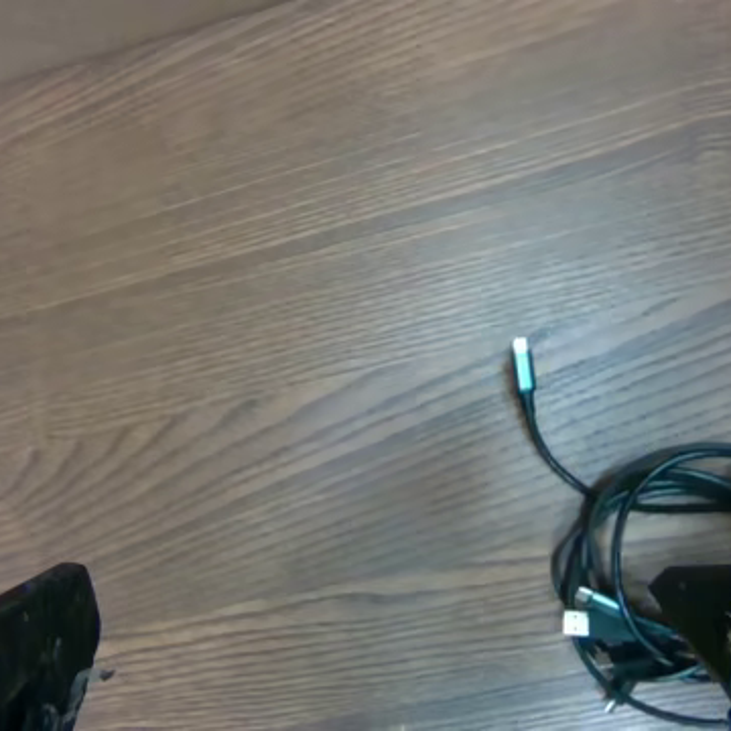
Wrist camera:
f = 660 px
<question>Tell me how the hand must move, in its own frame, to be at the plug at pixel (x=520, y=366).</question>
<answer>5.7 cm right, 9.7 cm down and 27.6 cm forward</answer>
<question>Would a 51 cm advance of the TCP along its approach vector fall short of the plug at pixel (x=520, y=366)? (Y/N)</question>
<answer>N</answer>
